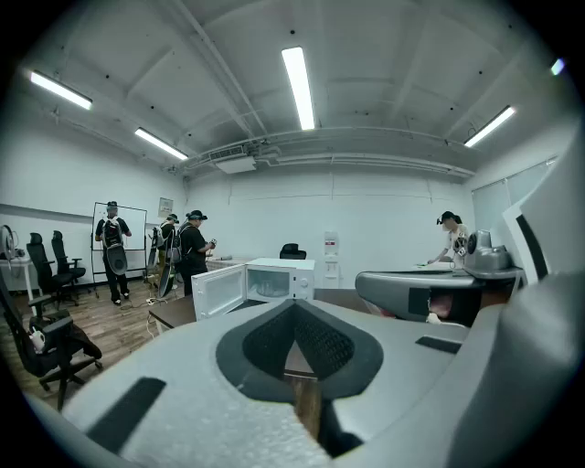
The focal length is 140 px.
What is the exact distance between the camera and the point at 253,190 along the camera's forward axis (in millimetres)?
3353

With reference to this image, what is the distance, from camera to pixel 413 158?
2.055 metres

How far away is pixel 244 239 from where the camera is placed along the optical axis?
10.777 feet

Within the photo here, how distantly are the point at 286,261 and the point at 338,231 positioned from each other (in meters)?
2.131

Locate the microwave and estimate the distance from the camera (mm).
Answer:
[280, 276], 939 mm

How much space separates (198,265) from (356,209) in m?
2.999

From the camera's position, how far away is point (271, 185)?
10.699 ft

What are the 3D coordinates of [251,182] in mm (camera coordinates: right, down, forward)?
(-1056, -1261, 3386)

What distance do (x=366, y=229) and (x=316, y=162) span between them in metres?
1.754

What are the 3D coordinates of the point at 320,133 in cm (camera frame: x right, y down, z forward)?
(58.5, -205.1, 253.2)

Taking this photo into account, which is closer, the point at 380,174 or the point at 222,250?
the point at 380,174

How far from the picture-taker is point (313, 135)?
2552mm

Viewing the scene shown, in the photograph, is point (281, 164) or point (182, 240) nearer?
point (182, 240)

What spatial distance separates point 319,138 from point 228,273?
2.971m

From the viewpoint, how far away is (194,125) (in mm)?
2105

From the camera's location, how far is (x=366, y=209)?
9.008 feet

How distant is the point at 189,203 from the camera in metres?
3.790

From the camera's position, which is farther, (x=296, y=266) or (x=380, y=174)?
(x=380, y=174)
